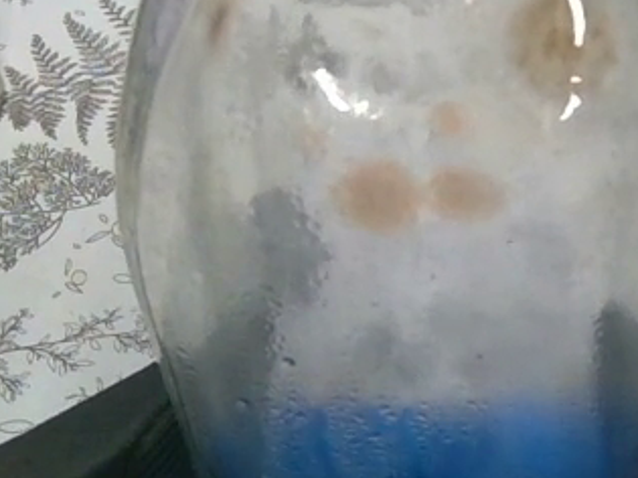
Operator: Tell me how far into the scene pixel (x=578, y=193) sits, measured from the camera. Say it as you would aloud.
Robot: Seven centimetres
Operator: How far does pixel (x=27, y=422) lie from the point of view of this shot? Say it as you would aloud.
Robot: Thirty-one centimetres
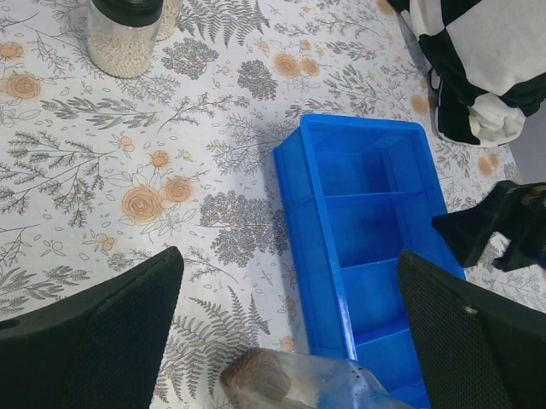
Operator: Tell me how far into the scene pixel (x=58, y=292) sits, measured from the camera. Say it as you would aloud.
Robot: Thirty-four centimetres
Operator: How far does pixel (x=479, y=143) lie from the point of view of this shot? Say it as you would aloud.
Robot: Sixty-five centimetres
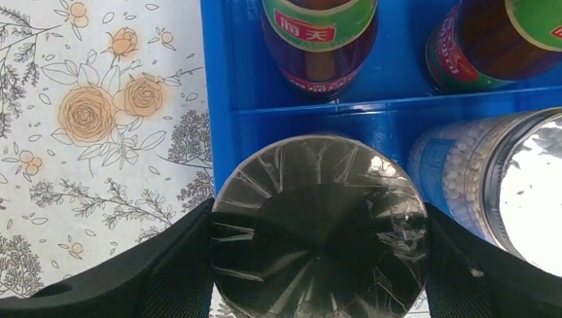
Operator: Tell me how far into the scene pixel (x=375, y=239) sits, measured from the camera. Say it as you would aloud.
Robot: Twelve centimetres
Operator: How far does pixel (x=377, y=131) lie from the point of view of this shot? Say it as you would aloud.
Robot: Twenty-eight centimetres
